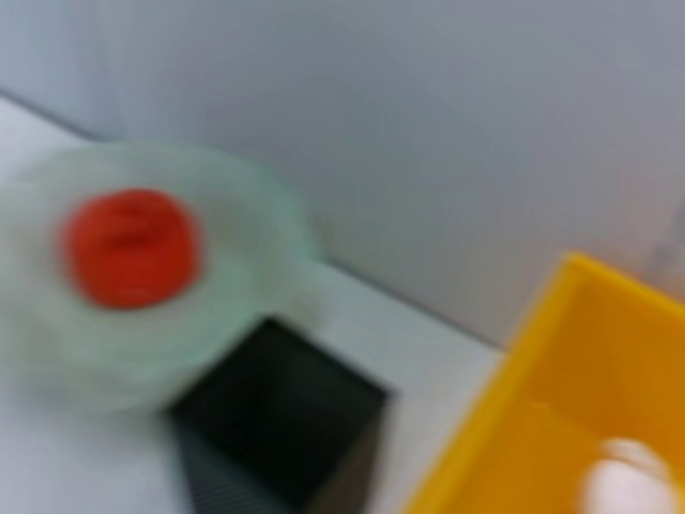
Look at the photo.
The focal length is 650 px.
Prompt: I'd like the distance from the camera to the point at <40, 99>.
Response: 24.0 in.

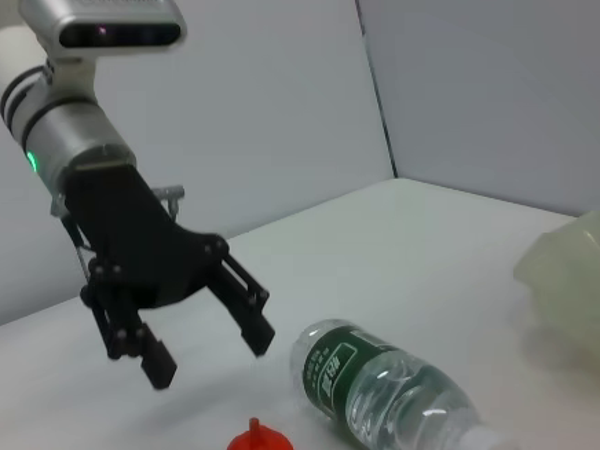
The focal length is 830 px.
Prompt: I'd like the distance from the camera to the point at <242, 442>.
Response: 16.4 in.

